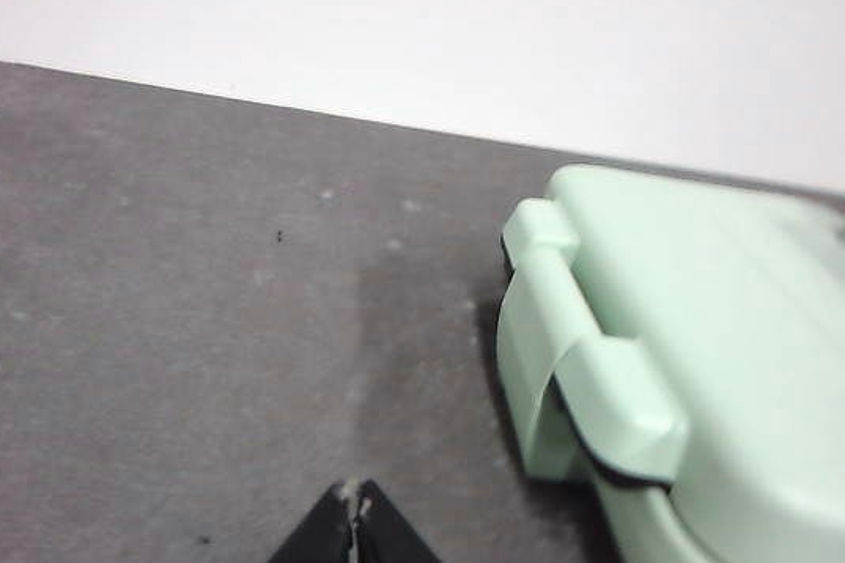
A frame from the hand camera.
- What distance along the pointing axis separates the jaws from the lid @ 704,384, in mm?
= 102
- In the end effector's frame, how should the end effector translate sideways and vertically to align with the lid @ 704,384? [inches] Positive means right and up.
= [4.3, -0.9]
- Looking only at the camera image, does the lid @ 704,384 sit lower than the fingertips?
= no
